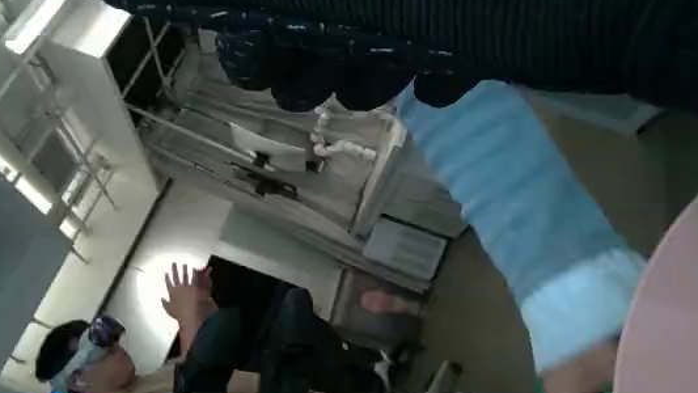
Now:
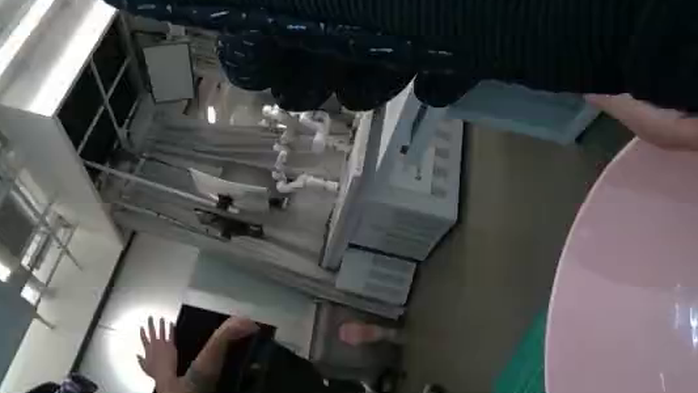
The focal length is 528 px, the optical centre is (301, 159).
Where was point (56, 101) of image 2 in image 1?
[106, 43]
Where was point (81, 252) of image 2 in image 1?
[119, 193]
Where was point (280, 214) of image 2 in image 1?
[315, 177]
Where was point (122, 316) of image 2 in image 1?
[152, 259]
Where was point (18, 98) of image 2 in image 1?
[70, 37]
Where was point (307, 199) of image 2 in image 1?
[343, 165]
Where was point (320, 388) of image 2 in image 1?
[338, 351]
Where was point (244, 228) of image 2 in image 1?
[278, 187]
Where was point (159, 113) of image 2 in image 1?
[203, 64]
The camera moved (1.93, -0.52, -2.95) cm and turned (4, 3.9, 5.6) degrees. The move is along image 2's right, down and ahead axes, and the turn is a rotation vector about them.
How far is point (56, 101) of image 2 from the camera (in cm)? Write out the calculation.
Match in image 1: (106, 43)
Lens distortion: small
With the camera's turn undone = (106, 43) rotated by (-4, -3.9, -5.6) degrees = (58, 100)
Shift in x = 58 − 56 = 2 px, too small to triangulate
Estimated depth ≈ 305.8 cm
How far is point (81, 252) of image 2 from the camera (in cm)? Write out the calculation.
Match in image 1: (119, 193)
Lens distortion: small
With the camera's turn undone = (119, 193) rotated by (-4, -3.9, -5.6) degrees = (82, 252)
Shift in x = 82 − 81 = 1 px, too small to triangulate
Estimated depth ≈ 444.4 cm
